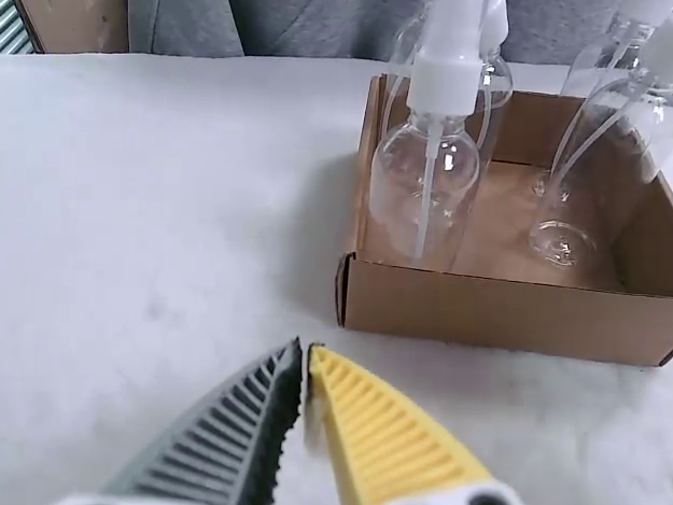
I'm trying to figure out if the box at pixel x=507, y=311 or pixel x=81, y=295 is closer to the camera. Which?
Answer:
the box at pixel x=507, y=311
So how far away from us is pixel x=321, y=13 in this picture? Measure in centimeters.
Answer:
41.2 centimeters
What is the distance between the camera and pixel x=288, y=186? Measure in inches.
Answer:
11.8 inches
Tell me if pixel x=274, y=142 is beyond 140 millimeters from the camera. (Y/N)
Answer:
Y
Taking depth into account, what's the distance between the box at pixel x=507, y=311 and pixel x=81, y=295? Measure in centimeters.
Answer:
20.0 centimeters
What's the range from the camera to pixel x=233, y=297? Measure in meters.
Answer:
0.241 meters
